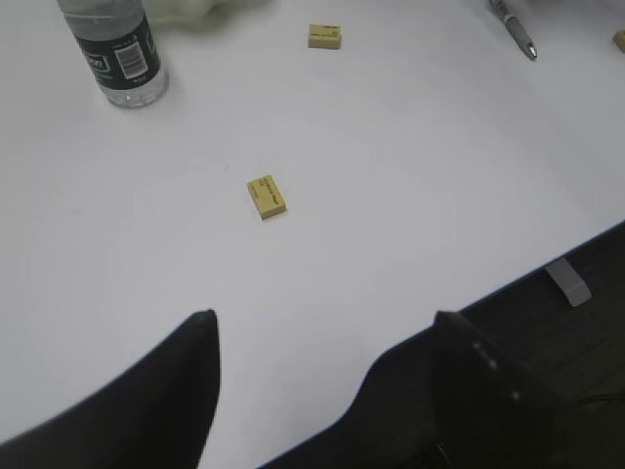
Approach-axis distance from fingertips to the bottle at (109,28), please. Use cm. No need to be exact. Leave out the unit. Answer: 30
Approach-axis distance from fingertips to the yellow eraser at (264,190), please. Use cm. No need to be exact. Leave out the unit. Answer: 27
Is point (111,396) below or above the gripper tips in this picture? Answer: below
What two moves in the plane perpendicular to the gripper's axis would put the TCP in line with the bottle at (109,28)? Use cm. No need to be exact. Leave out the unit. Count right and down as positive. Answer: -16, -7
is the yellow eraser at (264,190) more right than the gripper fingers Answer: no
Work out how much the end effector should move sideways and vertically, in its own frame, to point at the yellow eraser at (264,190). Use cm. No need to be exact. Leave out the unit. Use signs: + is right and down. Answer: -4, 4
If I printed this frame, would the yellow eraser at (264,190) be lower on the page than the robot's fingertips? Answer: no
